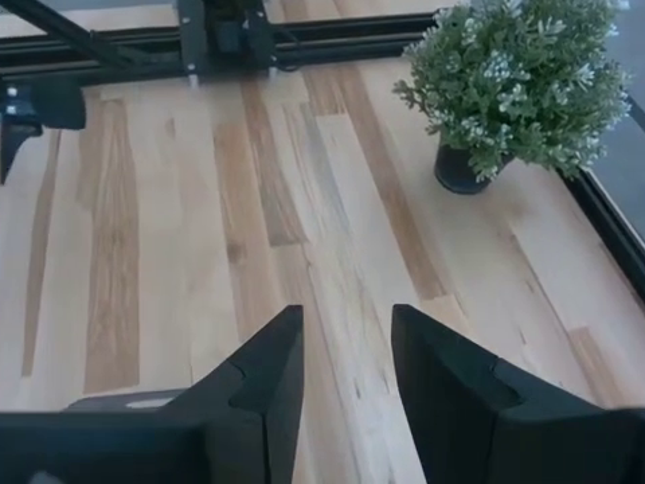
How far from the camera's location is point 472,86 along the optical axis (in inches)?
13.95

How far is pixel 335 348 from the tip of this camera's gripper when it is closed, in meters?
0.297

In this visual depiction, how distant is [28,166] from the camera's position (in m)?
0.479

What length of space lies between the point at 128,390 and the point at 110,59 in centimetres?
40.7

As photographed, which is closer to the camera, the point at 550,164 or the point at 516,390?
the point at 516,390

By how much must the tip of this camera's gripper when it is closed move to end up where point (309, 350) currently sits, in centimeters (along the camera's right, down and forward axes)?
(-1.8, 7.9, 28.3)

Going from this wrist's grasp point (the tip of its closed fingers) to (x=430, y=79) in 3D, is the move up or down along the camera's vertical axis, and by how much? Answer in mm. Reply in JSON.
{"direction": "up", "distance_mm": 160}

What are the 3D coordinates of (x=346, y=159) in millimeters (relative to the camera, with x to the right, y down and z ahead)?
(27, -98, 521)

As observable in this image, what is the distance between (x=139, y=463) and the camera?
1.41 inches

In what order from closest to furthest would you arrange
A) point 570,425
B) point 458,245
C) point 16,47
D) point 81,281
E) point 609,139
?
point 570,425 → point 81,281 → point 458,245 → point 16,47 → point 609,139

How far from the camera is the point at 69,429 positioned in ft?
0.113

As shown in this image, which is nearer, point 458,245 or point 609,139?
point 458,245

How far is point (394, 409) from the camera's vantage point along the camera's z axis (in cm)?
37.1

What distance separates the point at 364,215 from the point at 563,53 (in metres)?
0.229

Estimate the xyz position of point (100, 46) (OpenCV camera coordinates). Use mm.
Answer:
(-272, -239, 519)

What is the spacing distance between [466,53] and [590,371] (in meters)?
0.303

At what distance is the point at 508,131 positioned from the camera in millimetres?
372

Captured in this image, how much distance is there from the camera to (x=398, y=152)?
1.752 feet

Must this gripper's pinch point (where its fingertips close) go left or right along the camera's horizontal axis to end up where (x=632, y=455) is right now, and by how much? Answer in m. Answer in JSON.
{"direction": "right", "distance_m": 0.020}

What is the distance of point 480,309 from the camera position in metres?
0.429

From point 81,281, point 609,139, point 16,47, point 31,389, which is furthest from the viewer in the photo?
point 609,139

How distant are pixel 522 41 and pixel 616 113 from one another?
111 millimetres

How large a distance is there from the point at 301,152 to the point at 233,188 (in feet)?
0.316

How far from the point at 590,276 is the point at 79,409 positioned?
1.568 feet

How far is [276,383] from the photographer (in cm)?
6.6

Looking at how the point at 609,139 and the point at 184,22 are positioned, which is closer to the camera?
the point at 184,22

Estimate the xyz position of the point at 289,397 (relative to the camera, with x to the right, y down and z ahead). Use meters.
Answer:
(-0.006, 0.028, 0.078)
